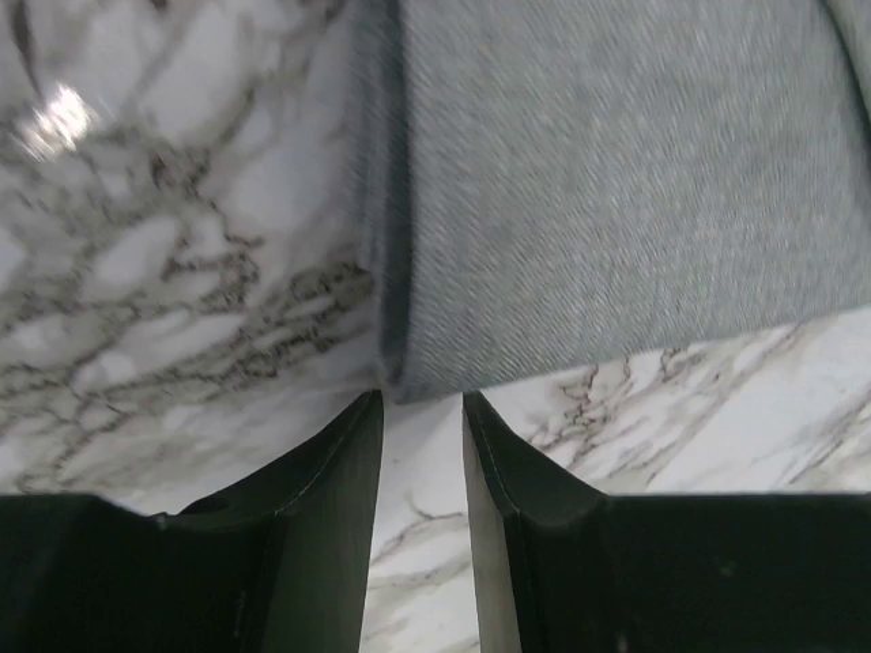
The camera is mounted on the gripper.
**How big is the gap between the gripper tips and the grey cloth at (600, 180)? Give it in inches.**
About 2.9 in

